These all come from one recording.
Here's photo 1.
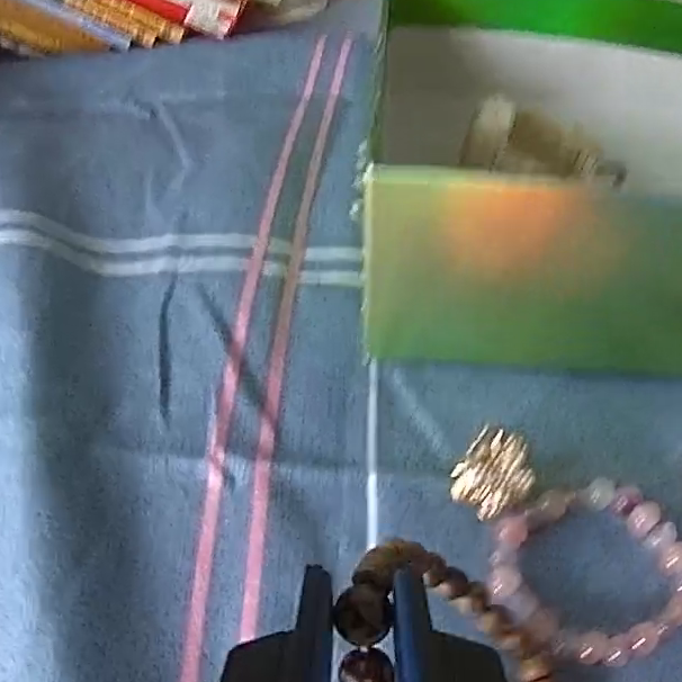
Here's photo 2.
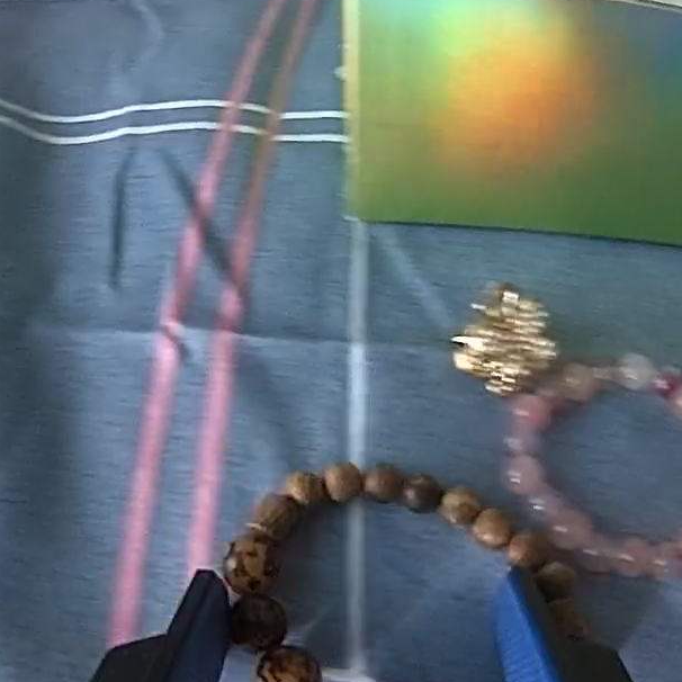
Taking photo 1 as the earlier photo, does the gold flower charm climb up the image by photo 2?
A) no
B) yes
B
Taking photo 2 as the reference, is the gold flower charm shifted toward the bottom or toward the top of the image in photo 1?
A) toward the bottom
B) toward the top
A
